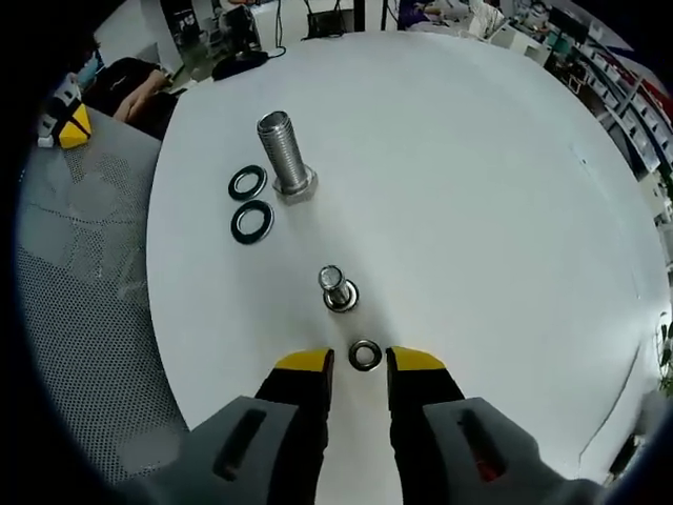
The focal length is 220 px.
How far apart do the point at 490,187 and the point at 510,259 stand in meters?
0.065

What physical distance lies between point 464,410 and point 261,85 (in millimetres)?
368

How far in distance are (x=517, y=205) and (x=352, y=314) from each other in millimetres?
169

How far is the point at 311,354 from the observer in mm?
98

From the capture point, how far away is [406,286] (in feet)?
0.442

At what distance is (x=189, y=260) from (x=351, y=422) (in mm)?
166

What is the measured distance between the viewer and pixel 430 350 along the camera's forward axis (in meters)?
0.121

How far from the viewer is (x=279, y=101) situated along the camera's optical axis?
8.07 inches

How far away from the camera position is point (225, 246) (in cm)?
14.7

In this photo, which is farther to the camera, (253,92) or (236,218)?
(253,92)

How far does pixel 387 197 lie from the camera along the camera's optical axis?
156 mm

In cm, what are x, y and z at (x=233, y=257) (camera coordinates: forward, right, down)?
(14.4, -8.2, 0.3)

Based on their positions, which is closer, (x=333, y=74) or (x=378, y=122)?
(x=378, y=122)

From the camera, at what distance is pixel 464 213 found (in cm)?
15.1

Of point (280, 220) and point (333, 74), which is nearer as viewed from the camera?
point (280, 220)

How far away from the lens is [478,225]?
147 millimetres

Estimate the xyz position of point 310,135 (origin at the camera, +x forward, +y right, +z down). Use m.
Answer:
(0.180, -0.035, -0.107)

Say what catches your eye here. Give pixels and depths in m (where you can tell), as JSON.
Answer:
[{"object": "big round white table", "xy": [473, 190], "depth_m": 0.157}, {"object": "short silver threaded stud", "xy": [337, 287]}, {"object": "small shiny metal ring washer", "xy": [365, 354]}]
